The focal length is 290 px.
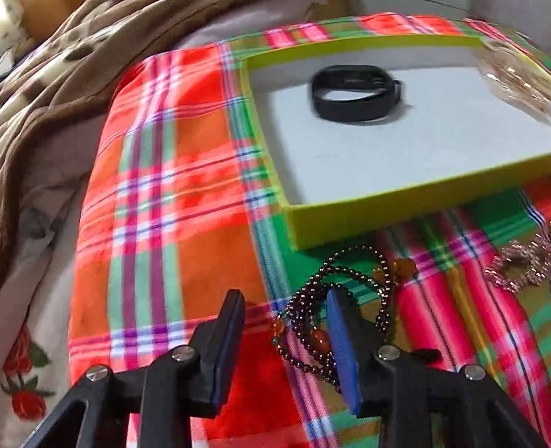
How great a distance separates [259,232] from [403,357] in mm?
95

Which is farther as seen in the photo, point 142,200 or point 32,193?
point 32,193

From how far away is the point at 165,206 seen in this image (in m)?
0.17

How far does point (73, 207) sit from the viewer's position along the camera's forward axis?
1.075 ft

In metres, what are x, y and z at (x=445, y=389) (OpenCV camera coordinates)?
(0.046, 0.046, 0.062)

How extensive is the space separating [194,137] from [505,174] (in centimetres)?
19.8

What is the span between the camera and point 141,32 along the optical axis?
35.9 centimetres

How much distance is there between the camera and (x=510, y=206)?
0.441 feet

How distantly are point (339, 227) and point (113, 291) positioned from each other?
12.1cm

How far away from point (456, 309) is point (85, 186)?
1.396 feet

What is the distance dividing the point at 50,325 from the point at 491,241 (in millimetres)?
421

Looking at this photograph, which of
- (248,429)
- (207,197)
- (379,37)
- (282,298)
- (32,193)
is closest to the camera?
(248,429)

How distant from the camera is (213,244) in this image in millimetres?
147

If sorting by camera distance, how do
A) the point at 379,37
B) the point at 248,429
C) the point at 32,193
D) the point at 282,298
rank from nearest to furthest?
the point at 248,429, the point at 282,298, the point at 379,37, the point at 32,193

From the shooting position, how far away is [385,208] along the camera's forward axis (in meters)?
0.12

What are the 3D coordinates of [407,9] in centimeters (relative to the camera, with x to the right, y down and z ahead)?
(39.2, -64.3, 64.0)

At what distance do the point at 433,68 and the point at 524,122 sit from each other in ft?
0.32

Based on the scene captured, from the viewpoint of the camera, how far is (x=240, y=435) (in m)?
0.10

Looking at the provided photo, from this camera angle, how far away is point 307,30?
0.27 metres

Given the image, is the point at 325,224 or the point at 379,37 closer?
the point at 325,224

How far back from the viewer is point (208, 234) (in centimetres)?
15.1

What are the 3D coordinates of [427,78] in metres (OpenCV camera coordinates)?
(0.127, -0.123, 0.202)
